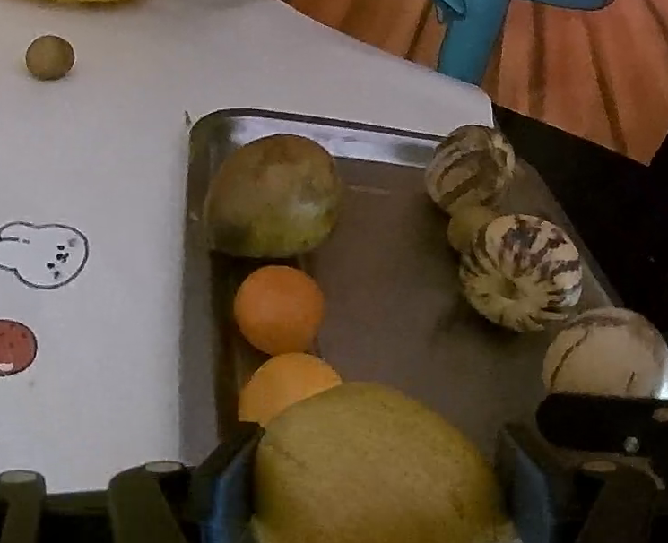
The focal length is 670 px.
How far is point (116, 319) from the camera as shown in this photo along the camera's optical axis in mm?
232

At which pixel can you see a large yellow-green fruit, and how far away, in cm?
(376,516), 12.1 cm

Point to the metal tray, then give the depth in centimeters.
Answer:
[367,136], 38.4 centimeters

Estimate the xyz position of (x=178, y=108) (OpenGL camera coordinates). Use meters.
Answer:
(-0.092, 0.095, -0.376)

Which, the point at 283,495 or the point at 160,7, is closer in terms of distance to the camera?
the point at 283,495

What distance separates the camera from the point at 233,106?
40.1cm

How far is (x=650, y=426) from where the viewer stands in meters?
0.172

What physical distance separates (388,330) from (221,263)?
0.241 feet

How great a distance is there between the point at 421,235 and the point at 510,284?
0.078m

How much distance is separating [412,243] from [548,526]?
23.2cm

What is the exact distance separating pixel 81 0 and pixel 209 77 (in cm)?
13.4

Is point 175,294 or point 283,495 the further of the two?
point 175,294

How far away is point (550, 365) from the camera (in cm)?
22.0

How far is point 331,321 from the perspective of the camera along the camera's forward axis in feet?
0.878

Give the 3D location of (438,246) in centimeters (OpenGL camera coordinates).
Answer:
(5.3, 1.2, -33.4)

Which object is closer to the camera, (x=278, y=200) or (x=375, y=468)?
(x=375, y=468)

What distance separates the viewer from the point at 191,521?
0.331 ft

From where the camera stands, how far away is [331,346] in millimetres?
256

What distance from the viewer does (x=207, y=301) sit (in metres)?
0.241
